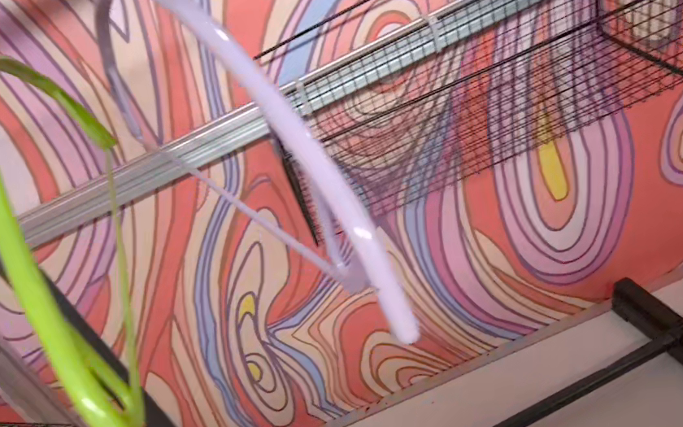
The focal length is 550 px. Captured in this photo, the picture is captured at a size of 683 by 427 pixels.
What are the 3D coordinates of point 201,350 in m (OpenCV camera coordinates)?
(-0.197, 0.181, 0.735)

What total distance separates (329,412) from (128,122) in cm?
49.0

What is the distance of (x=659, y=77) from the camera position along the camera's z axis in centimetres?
71.2

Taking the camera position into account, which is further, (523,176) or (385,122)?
(523,176)

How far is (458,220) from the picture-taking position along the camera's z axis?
29.31 inches

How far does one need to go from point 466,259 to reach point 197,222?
36.8cm

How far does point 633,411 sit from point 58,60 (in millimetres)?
751

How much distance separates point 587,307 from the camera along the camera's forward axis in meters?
0.84

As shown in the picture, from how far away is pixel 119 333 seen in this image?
27.47 inches

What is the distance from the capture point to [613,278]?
2.725ft

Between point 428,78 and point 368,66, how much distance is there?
3.68 inches

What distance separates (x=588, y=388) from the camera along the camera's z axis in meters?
0.69

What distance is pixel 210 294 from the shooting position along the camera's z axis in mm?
707

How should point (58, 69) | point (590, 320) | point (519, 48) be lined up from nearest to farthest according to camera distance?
point (58, 69), point (519, 48), point (590, 320)

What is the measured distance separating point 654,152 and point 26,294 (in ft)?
2.57

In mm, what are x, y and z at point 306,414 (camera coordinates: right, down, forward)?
(-56, 295, 814)

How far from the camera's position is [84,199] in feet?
1.94

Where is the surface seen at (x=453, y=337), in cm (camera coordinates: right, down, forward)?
(16.7, 18.0, 81.5)

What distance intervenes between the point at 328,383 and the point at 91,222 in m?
0.40

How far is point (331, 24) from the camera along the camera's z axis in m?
0.62

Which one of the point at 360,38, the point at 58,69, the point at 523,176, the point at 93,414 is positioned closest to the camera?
the point at 93,414

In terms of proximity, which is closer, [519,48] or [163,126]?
[163,126]

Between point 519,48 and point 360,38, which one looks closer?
point 360,38
